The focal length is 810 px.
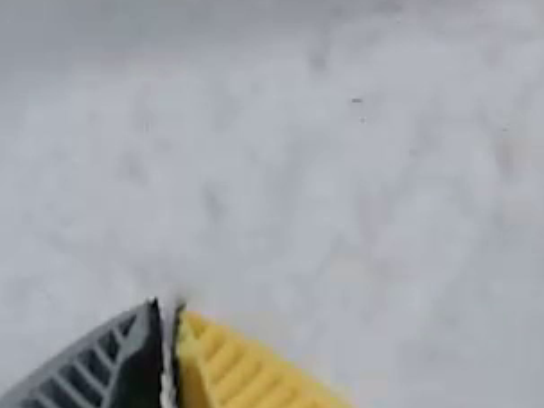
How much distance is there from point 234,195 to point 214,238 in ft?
0.046

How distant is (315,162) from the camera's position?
223 millimetres

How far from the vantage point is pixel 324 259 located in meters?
0.208

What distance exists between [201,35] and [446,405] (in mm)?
133

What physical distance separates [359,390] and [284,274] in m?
0.035

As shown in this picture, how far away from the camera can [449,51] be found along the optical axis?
0.231 m

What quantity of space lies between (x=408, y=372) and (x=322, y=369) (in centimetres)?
2.0

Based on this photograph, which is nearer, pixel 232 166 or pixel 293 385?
pixel 293 385

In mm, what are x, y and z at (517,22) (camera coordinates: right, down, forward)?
(69, -51, 230)

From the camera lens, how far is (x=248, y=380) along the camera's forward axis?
0.118 m

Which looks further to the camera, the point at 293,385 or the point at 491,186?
the point at 491,186

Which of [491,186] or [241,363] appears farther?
[491,186]

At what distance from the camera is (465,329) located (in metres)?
0.192

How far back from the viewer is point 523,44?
227 mm

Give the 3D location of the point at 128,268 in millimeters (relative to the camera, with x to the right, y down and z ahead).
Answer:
(-39, 17, 217)

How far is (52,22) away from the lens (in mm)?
266

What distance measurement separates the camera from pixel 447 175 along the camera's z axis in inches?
8.36

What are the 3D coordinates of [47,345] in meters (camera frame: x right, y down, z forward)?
(-0.059, 0.037, 0.211)

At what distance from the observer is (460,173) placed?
0.695ft
